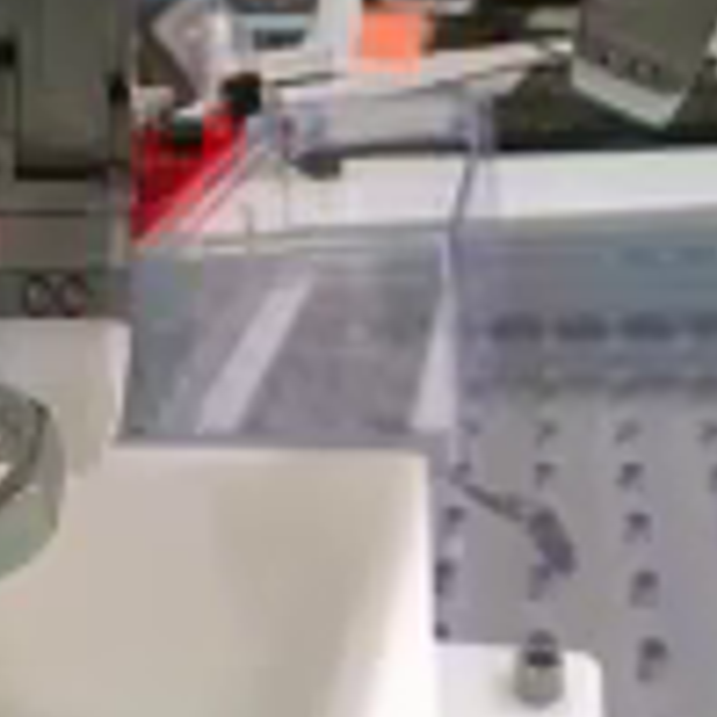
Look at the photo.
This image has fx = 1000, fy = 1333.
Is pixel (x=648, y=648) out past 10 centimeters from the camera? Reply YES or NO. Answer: YES.
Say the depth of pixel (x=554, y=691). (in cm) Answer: 21.6 centimeters.
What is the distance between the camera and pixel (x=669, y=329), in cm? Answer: 39.4 centimeters.
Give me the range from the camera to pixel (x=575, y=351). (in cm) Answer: 38.3 centimeters.
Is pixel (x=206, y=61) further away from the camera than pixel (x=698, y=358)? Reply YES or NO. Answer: YES.
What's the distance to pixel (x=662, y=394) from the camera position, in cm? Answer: 34.9 centimeters.
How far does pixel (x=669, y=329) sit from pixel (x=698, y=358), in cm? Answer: 2.6 centimeters.
